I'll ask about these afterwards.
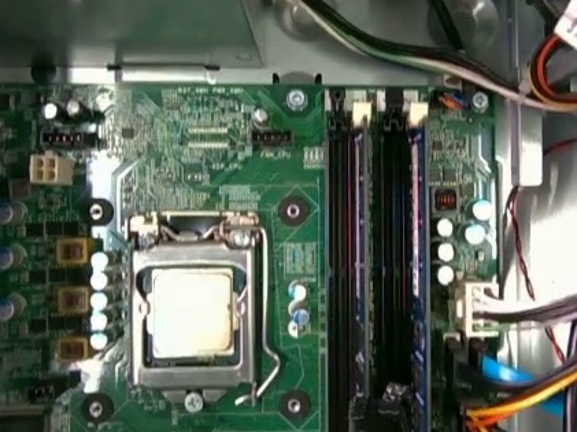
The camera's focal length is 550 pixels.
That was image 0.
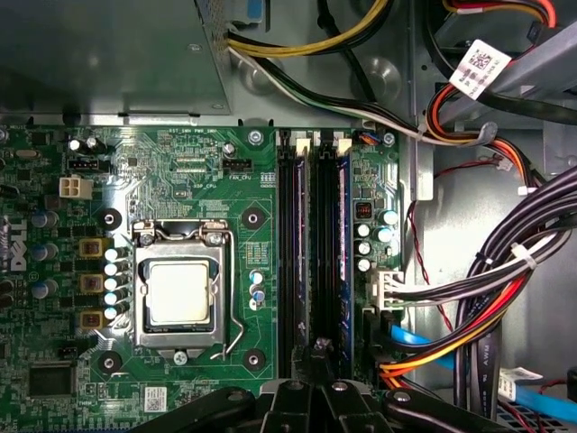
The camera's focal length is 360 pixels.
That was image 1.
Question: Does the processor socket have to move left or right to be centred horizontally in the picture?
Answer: Right.

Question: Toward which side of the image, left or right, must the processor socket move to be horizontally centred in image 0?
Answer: Right.

